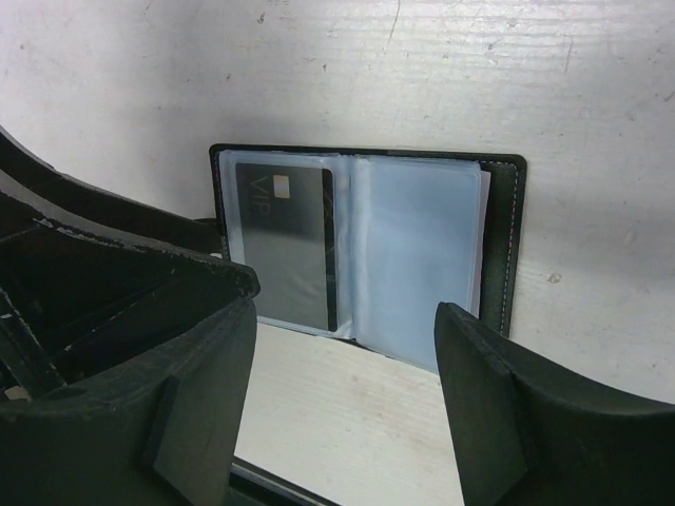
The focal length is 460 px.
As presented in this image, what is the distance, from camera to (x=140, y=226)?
224 millimetres

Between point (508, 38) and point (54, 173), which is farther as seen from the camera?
point (54, 173)

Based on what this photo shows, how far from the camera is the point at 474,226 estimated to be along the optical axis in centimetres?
18.4

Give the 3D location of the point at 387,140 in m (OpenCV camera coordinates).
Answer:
(0.022, -0.050, 0.202)

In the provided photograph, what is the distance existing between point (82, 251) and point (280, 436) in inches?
8.02

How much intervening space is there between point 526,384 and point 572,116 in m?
0.127

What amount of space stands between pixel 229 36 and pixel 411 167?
11.1cm

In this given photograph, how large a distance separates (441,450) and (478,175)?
15.6 centimetres

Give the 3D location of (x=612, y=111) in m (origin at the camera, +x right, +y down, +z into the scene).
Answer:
(0.099, -0.051, 0.160)

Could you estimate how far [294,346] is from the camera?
27.1 centimetres

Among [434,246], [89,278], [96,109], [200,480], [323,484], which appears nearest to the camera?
[200,480]

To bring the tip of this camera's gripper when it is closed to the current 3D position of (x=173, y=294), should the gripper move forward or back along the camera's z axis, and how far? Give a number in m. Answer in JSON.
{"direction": "forward", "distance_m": 0.026}

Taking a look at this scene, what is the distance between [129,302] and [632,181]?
0.618 ft

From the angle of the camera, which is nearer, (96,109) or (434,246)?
(434,246)

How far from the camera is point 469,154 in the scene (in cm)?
18.6

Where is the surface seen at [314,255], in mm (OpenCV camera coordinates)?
(-11, 1, 228)

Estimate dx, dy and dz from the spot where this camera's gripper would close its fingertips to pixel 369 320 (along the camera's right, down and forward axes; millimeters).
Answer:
(14, 15, 76)

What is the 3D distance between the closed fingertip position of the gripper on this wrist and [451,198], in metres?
0.071

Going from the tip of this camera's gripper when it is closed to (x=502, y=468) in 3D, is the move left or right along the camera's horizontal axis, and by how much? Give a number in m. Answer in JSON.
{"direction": "right", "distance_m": 0.028}

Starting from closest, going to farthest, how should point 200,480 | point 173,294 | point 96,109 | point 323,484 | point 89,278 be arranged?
1. point 200,480
2. point 89,278
3. point 173,294
4. point 96,109
5. point 323,484

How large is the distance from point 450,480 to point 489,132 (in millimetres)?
189

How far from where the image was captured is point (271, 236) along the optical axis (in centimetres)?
23.8

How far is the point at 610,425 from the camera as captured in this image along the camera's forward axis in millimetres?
48

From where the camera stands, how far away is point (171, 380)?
82 millimetres

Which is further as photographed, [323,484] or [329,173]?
[323,484]

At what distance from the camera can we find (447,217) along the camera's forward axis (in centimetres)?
19.0

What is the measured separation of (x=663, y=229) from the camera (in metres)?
0.164
